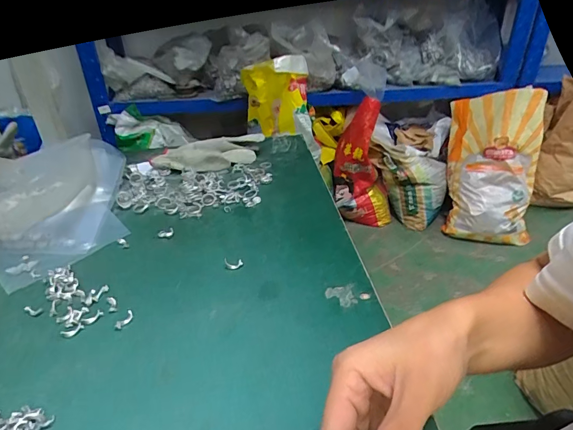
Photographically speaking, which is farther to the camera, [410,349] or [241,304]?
[241,304]

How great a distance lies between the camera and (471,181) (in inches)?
65.09

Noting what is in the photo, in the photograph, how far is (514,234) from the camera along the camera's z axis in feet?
5.42

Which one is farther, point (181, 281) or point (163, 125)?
point (163, 125)

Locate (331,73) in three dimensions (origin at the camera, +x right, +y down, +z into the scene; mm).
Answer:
(210, -664, 1779)

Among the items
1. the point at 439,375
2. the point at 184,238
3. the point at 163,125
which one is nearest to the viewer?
the point at 439,375

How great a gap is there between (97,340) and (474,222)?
164.2 cm

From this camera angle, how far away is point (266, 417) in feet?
0.96

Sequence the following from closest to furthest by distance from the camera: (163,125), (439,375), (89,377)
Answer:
(439,375)
(89,377)
(163,125)

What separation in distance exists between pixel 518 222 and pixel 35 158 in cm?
175.9

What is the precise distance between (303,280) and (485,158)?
1.51m

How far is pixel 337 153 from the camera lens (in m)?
1.76

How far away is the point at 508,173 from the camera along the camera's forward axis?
1.60m

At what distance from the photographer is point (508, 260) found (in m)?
1.64

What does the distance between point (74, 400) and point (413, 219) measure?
1711 millimetres

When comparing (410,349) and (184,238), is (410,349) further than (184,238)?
No

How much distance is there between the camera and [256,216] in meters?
0.54

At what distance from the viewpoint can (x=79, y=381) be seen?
32.5 centimetres

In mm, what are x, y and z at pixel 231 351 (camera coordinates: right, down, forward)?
(-50, 124, 346)

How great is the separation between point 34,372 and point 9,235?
227mm

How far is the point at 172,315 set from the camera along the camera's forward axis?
0.39m

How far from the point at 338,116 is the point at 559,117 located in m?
1.02

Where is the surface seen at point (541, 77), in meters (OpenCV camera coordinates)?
(1.221, -0.656, 1.818)
